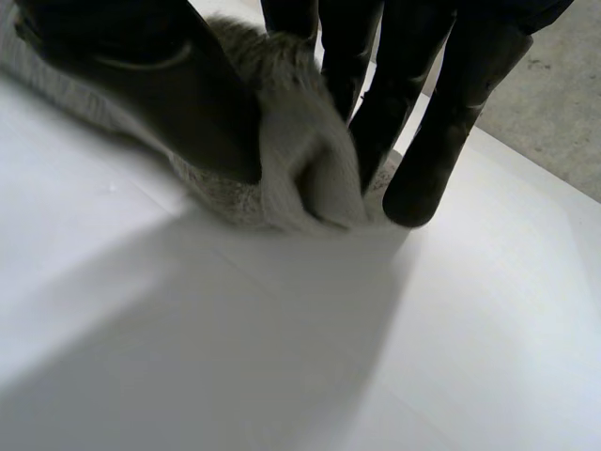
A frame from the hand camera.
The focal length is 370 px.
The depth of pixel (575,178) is 53.7 cm.
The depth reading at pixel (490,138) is 54.5 cm.
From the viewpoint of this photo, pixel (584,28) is 47.2 cm away.
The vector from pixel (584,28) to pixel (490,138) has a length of 16.6 cm.
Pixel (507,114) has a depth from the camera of 54.7 cm.
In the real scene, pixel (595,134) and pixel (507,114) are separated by 11.5 cm, point to point.
